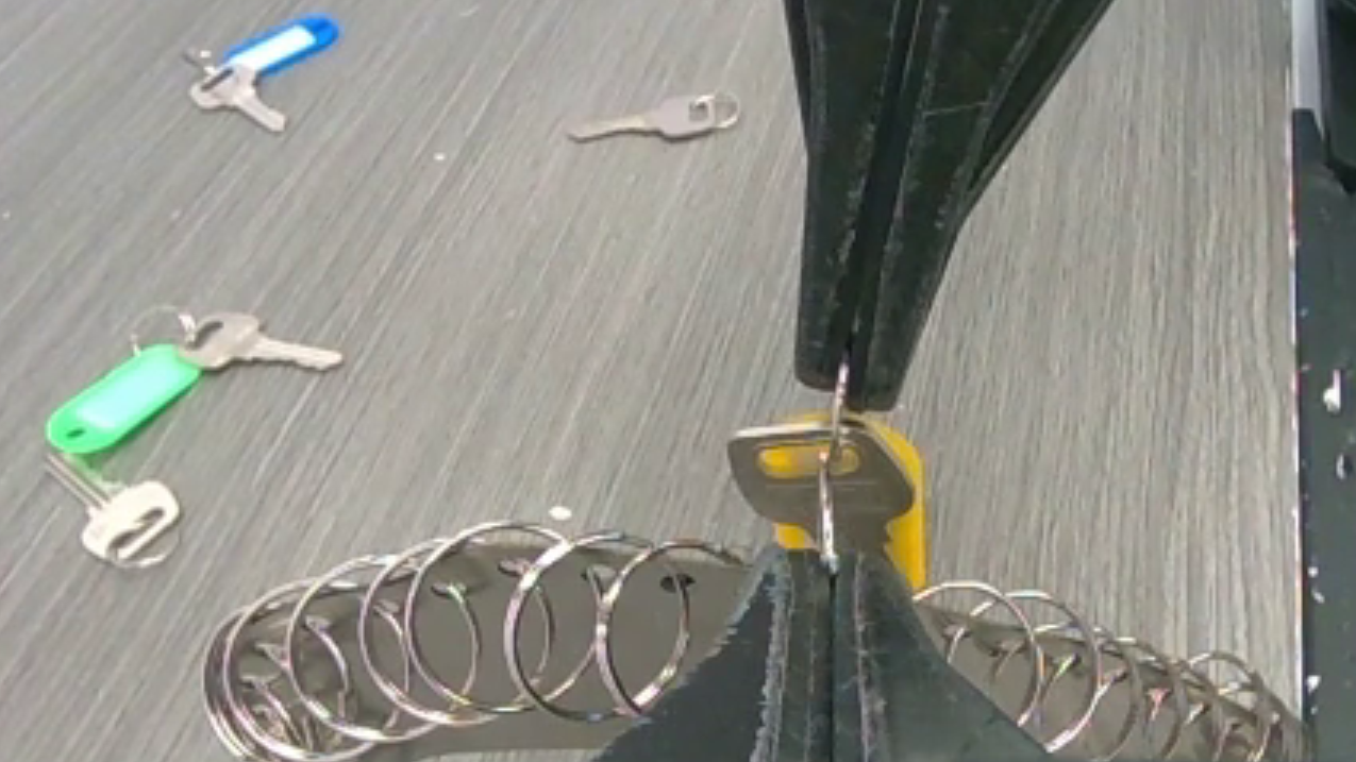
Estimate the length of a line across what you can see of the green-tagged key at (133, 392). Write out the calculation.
True span ≈ 4.2 cm
Edges: (57, 447), (182, 359)
Span in the image = √((182 - 57)² + (447 - 359)²) = 153 px
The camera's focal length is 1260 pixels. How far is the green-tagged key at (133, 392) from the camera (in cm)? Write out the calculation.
Distance from the camera = focal length · true span / span in the image = 1260 · 4.2 / 153 = 34.6 cm
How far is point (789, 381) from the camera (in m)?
0.359
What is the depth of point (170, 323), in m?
0.392
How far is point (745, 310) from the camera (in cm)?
37.8
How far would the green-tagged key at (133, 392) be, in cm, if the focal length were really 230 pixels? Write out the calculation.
Distance from the camera = focal length · true span / span in the image = 230 · 4.2 / 153 = 6.3 cm
